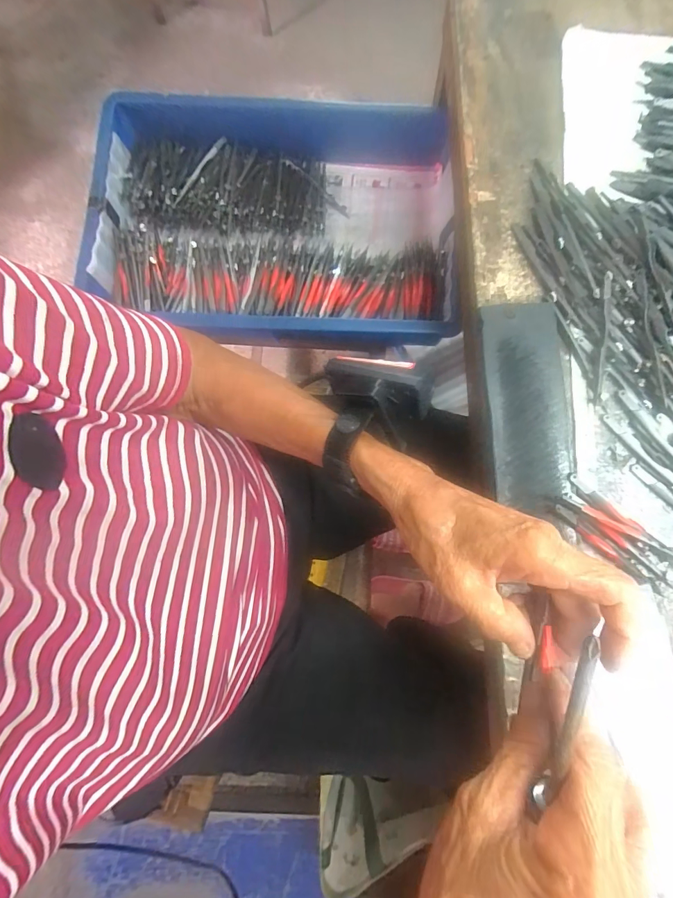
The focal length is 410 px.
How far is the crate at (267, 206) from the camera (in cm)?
49.0
